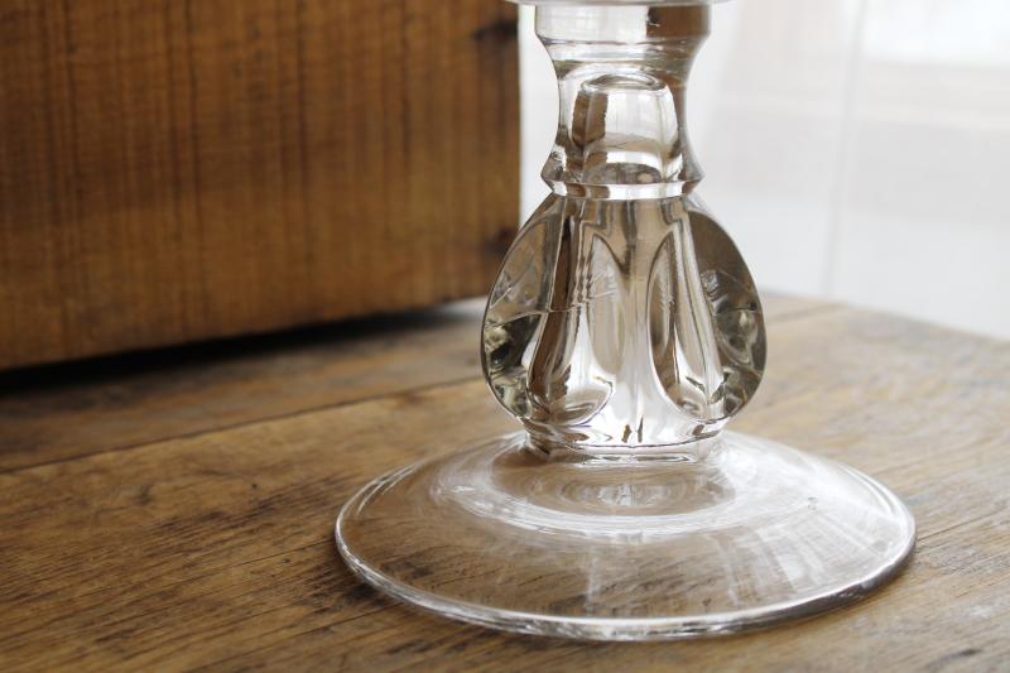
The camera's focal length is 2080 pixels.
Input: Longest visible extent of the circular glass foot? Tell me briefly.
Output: The longest visible dimension of the circular glass foot is 115 millimeters.
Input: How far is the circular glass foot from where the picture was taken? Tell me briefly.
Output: The camera sees the circular glass foot at a depth of 413 millimeters.
